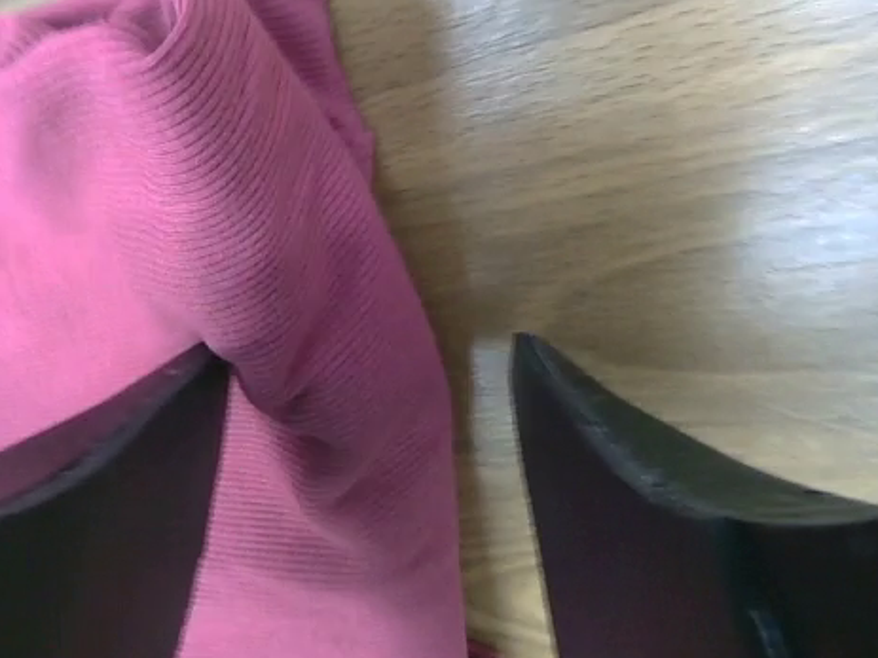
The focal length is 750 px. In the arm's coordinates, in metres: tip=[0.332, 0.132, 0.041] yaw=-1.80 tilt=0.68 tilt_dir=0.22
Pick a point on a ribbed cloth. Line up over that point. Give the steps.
Ribbed cloth: pixel (84, 186)
Going straight down, the gripper lands at: (368, 356)
Offset right in the image ≈ -0.049 m
Offset up in the image ≈ 0.035 m
Image right, in the arm's axes = (cos(yaw), sin(yaw)) = (cos(-1.80), sin(-1.80)) = (-0.227, -0.974)
Image up, in the arm's axes = (-sin(yaw), cos(yaw)) = (0.974, -0.227)
Move = offset right × image right + offset up × image up = -0.049 × (-0.227, -0.974) + 0.035 × (0.974, -0.227) = (0.045, 0.040) m
Goal = tip + move = (0.332, 0.132) + (0.045, 0.040) = (0.377, 0.172) m
Distance to move = √(0.045² + 0.040²) = 0.060 m
Lined up already (within 0.02 m)? 0.060 ≥ 0.02, so no
